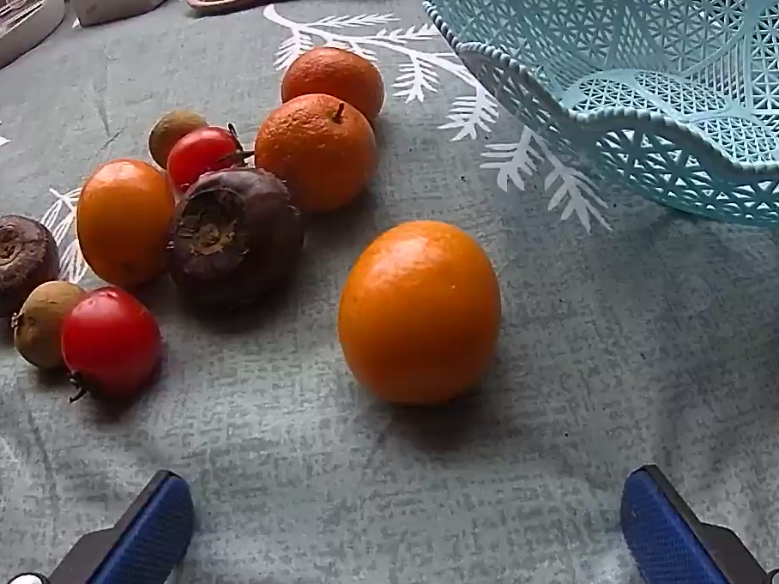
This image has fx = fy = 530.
Operator: how far away is the light blue lattice basket at (x=709, y=96) from the brown fruit at (x=38, y=325)
Options: 28.7 cm | 45.4 cm
Robot: 28.7 cm
Operator: What does the orange at (x=419, y=313) measure across?
Options: 1.0 cm | 6.8 cm | 3.5 cm | 1.8 cm
Robot: 3.5 cm
Operator: How far away does the light blue lattice basket sit from the point where this was shot?
Options: 40.8 cm | 82.0 cm | 20.3 cm | 10.1 cm
Robot: 20.3 cm
